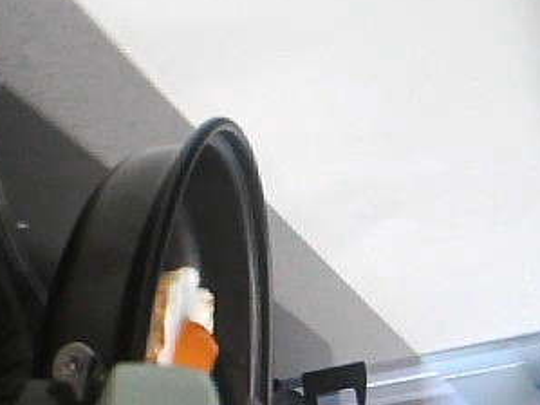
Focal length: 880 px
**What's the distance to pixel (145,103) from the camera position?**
0.609 m

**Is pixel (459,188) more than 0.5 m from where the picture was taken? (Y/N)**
Y

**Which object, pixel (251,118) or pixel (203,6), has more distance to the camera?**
pixel (251,118)

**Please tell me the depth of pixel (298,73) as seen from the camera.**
0.614 m

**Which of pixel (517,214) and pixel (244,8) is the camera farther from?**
pixel (517,214)

